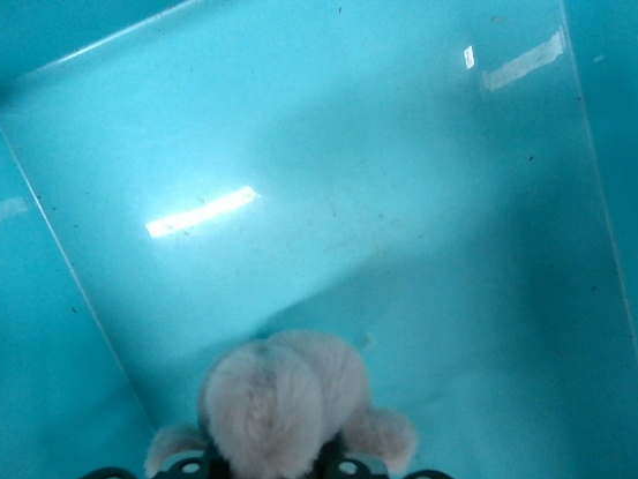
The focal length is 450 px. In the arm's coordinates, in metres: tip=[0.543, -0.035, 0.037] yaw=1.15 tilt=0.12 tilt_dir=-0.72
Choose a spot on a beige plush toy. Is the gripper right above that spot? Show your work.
Beige plush toy: pixel (282, 404)
Going straight down, the gripper lands at: (280, 451)
Gap right in the image ≈ 0.004 m
Gap up in the image ≈ 0.031 m
Image right, in the arm's axes = (cos(yaw), sin(yaw)) = (cos(1.15), sin(1.15)) = (0.408, 0.913)
Image up, in the arm's axes = (-sin(yaw), cos(yaw)) = (-0.913, 0.408)
Move = gap right × image right + gap up × image up = 0.004 × (0.408, 0.913) + 0.031 × (-0.913, 0.408) = (-0.027, 0.016) m
New position = tip + move = (0.543, -0.035) + (-0.027, 0.016) = (0.516, -0.019) m
Length of the move = √((-0.027)² + 0.016²) = 0.031 m
Lined up (within 0.02 m)? 0.031 ≥ 0.02, so no
